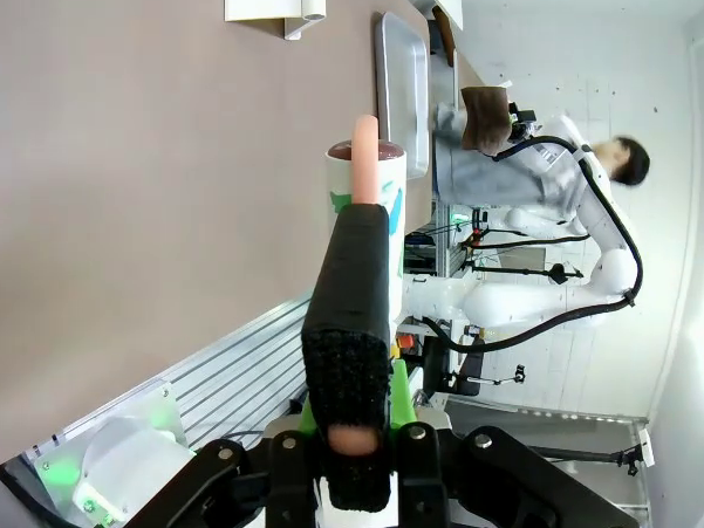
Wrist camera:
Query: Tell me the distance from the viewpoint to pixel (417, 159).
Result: 1056 millimeters
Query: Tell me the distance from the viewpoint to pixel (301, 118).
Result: 565 millimeters
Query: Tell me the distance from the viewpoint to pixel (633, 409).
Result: 3498 millimeters
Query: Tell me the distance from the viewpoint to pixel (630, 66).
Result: 2948 millimeters
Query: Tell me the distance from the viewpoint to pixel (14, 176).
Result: 228 millimeters
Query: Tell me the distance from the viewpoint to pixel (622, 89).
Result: 3062 millimeters
